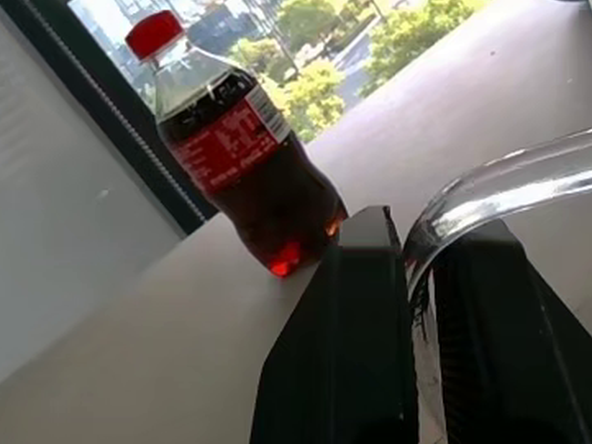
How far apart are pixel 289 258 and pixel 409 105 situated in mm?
184

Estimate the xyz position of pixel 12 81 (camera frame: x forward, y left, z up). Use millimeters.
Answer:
(738, 315, 159)

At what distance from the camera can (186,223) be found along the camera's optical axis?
792mm

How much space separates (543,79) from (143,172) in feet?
1.733

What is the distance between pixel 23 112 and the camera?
0.749 meters

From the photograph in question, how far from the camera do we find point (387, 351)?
0.066 m

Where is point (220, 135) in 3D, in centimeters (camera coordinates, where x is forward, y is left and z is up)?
(33.9, 3.8, 4.6)

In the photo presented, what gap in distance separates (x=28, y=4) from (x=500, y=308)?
2.362 feet

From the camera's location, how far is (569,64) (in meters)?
0.354

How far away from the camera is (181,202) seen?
0.784 m

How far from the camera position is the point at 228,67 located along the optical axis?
348 mm

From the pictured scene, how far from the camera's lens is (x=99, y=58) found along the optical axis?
0.714 meters

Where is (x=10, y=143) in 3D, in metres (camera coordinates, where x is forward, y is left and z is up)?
(0.752, 0.320, 0.090)

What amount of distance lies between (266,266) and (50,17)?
45.8 cm

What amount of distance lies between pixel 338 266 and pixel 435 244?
0.043ft

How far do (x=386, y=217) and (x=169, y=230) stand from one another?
2.448 feet

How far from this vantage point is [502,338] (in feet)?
0.214

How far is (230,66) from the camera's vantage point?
1.141 feet
